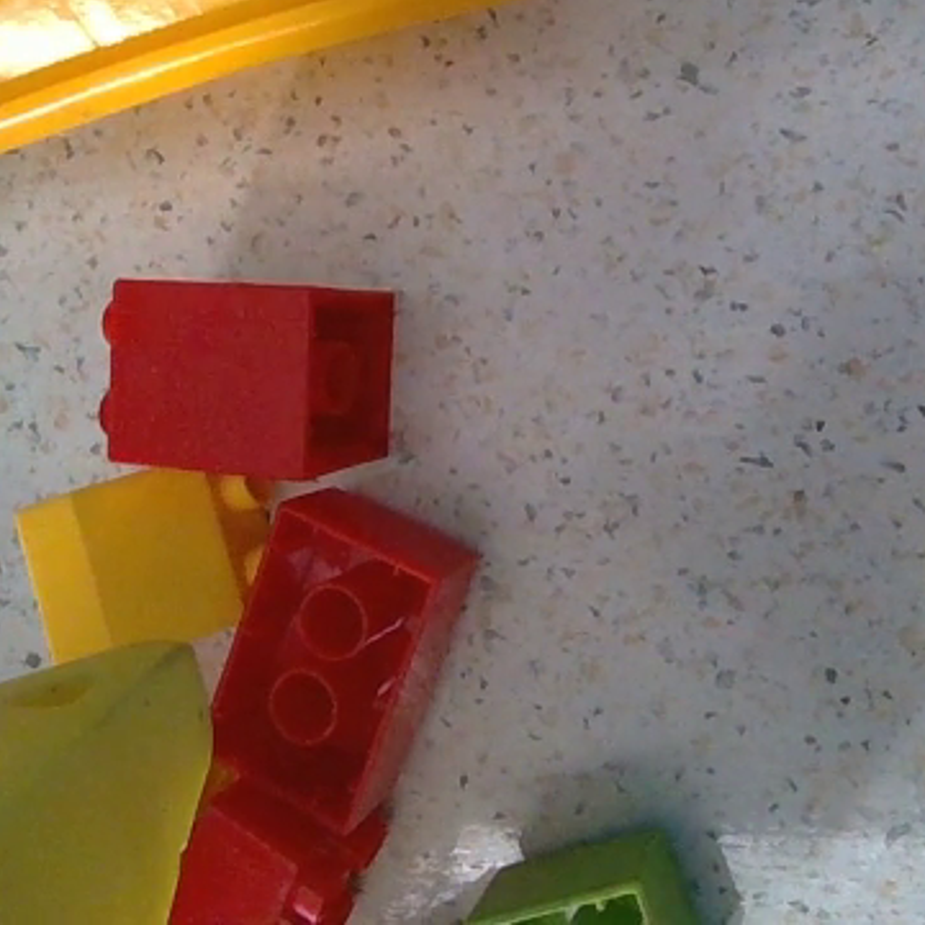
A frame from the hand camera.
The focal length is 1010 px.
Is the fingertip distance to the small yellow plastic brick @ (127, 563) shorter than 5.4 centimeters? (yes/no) no
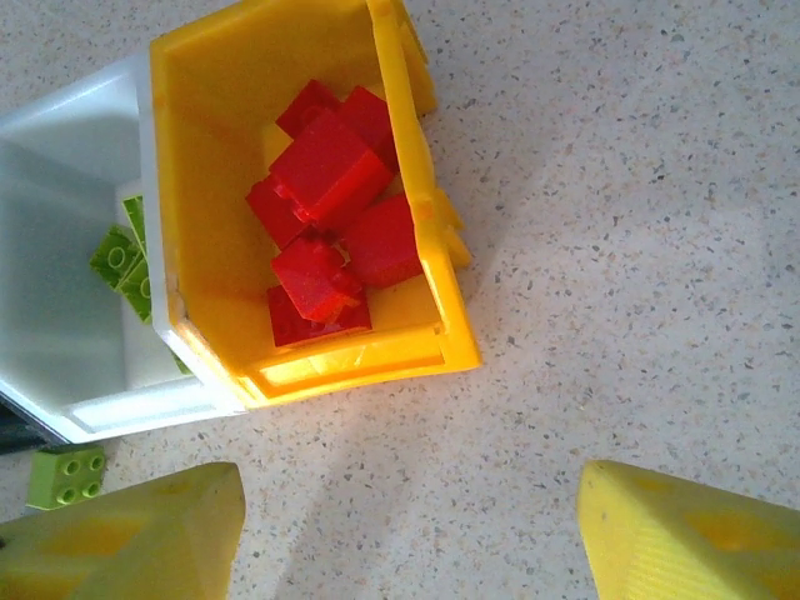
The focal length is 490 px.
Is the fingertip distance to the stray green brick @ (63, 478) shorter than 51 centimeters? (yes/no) yes
